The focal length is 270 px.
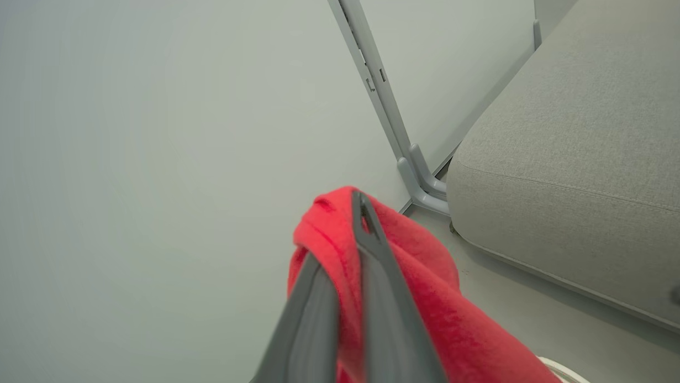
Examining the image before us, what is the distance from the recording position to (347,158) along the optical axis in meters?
0.745

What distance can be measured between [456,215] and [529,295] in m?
0.264

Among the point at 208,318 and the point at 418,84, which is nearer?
the point at 208,318

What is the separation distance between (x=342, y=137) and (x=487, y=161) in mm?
353

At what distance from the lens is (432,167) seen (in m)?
0.969

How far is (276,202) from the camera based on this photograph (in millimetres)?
654

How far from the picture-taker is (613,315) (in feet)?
1.671

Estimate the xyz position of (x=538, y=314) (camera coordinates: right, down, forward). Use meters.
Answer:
(0.456, 0.283, 0.581)

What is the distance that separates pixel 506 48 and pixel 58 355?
62.72 inches

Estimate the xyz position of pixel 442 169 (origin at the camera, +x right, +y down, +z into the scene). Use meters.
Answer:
(0.382, -0.083, 0.994)

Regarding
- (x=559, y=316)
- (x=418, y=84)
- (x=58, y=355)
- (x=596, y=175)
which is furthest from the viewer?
(x=418, y=84)

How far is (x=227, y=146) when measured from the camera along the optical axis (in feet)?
1.829

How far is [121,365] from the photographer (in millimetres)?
533

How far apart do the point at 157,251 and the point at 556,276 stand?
31.69 inches

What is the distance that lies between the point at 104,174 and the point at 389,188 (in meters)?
0.702

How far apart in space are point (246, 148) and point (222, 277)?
0.996 feet

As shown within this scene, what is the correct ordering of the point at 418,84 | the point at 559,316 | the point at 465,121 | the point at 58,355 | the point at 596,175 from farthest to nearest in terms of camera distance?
the point at 465,121 > the point at 418,84 > the point at 559,316 > the point at 58,355 > the point at 596,175

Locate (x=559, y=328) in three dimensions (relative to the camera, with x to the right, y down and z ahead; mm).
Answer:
(479, 298, 542)

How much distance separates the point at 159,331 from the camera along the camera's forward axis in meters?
0.564

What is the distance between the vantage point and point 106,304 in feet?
1.624

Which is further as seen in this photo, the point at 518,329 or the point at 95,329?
the point at 518,329

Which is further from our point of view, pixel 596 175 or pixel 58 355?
pixel 58 355

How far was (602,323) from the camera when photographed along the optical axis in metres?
0.511
